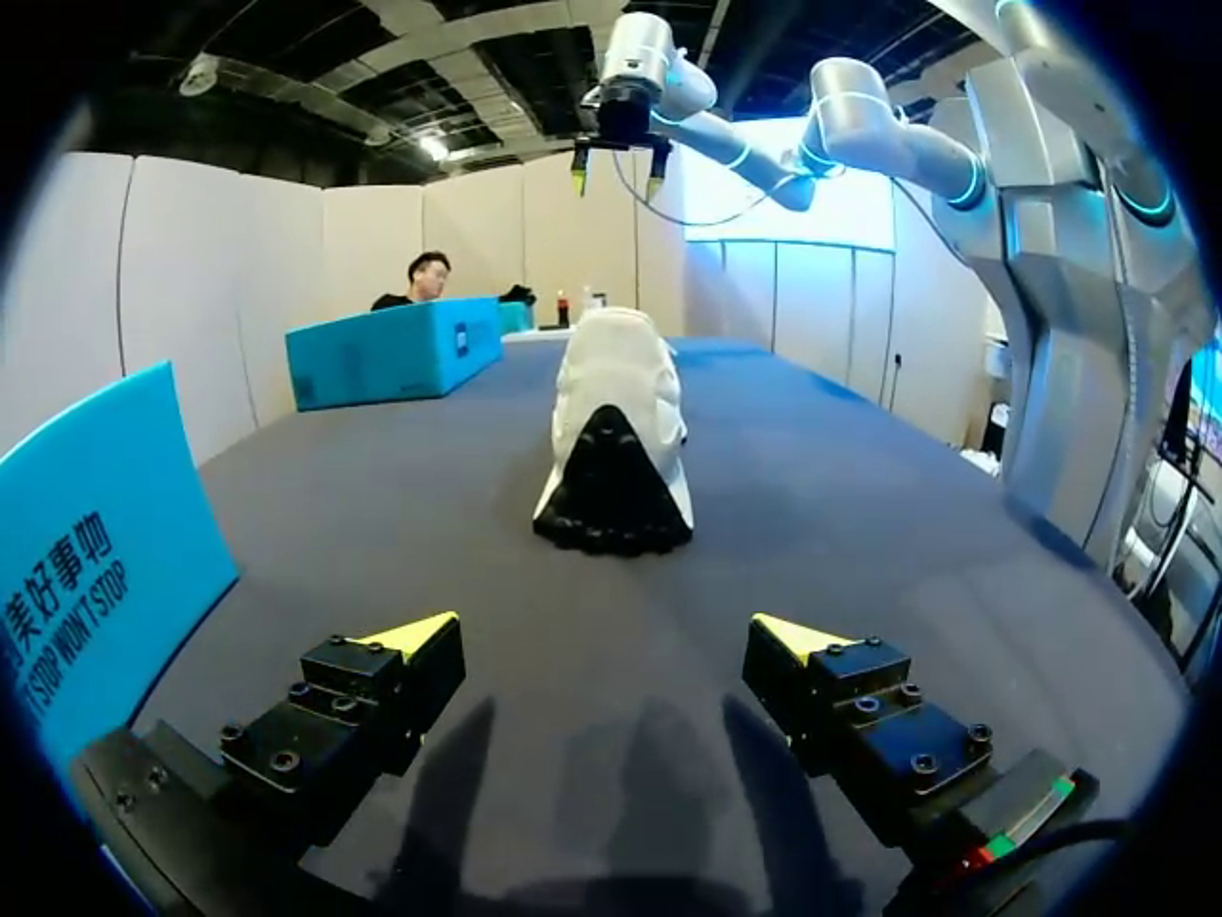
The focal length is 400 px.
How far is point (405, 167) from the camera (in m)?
3.453
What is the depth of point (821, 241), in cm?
139.6
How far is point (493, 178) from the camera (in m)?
2.185
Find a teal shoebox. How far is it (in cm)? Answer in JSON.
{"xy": [405, 352], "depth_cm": 51.3}
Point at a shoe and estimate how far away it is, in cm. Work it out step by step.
Position in the image: (617, 497)
Opposite edges: (612, 308), (612, 553)
Size in the image = 553 - 308 = 245 px
Physical size ~ 12.5 cm
Distance from the camera = focal length * physical size / size in the image = 400 * 12.5 / 245 = 20.4 cm
